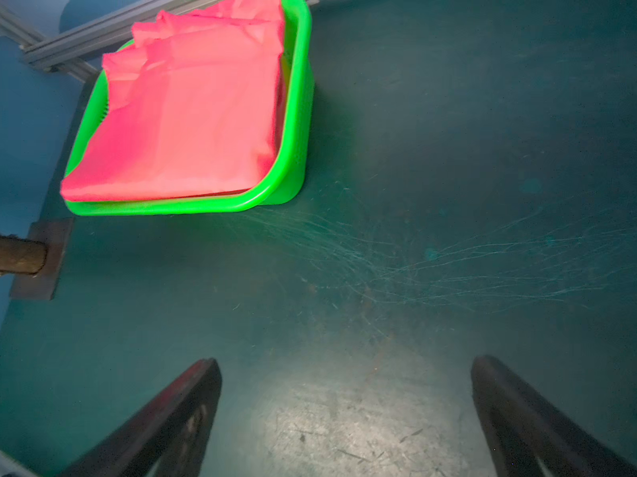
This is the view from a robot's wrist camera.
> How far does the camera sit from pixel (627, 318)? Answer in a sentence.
The camera is 20.9 centimetres from pixel (627, 318).
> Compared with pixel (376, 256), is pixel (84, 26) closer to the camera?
no
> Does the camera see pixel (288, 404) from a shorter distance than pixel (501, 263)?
no
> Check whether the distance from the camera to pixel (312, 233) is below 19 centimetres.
no
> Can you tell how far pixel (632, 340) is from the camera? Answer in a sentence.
I'd say 20.5 centimetres.
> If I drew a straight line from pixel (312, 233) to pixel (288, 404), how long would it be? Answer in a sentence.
It's about 18.7 centimetres.
